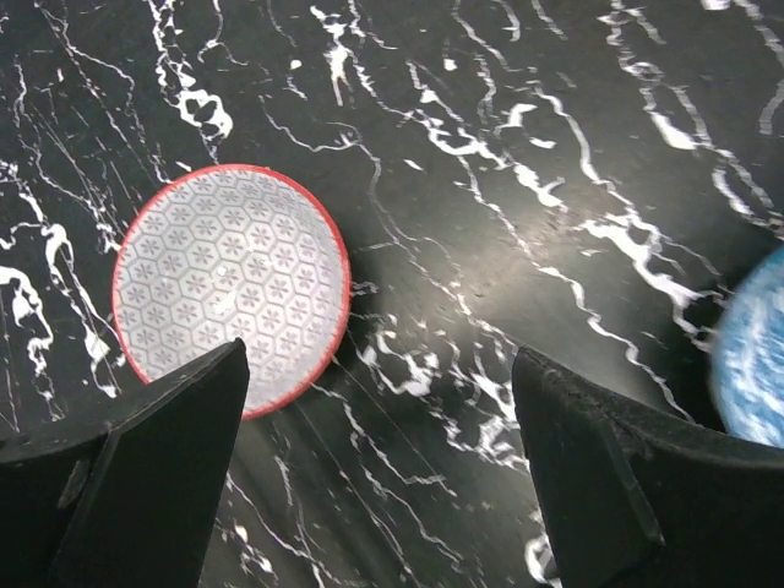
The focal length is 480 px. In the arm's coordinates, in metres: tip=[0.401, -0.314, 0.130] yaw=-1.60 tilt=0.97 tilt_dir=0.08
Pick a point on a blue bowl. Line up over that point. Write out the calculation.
Blue bowl: pixel (747, 385)
Where the gripper would land: (414, 351)
Error right in the image ≈ 0.153 m
Error up in the image ≈ -0.015 m
Image right, in the arm's axes = (cos(yaw), sin(yaw)) = (cos(-1.60), sin(-1.60)) = (-0.029, -1.000)
Image up, in the arm's axes = (-sin(yaw), cos(yaw)) = (1.000, -0.029)
Move = error right * image right + error up * image up = 0.153 * (-0.029, -1.000) + (-0.015) * (1.000, -0.029) = (-0.019, -0.153) m
Target = tip + move = (0.401, -0.314) + (-0.019, -0.153) = (0.382, -0.467) m
Distance to move = sqrt((-0.019)^2 + (-0.153)^2) = 0.154 m
Already lined up (within 0.02 m)? 0.154 >= 0.02, so no
